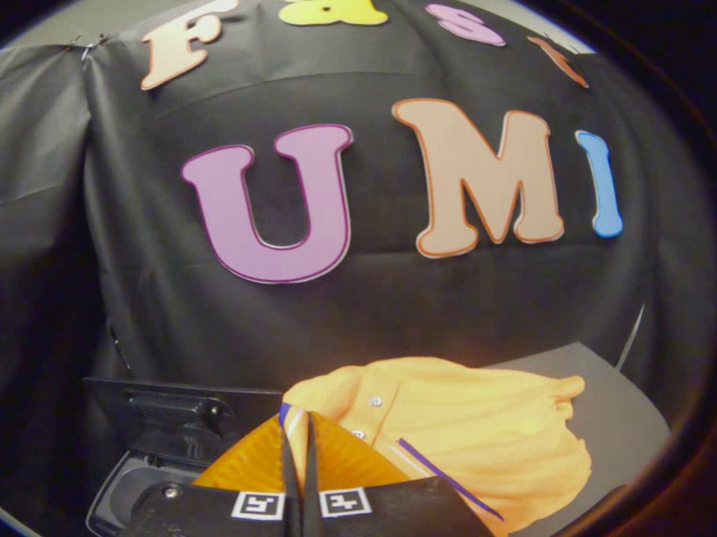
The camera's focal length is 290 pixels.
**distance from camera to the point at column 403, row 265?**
Around 49.4 centimeters

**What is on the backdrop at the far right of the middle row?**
A blue letter I

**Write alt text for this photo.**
A robot gripper holds part of a yellow-orange garment in front of a black backdrop with colorful letters.

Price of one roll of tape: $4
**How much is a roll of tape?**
$4

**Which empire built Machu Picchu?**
The Inca Empire

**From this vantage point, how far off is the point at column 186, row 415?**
Around 28.0 centimeters

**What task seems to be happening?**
Handling or folding a garment

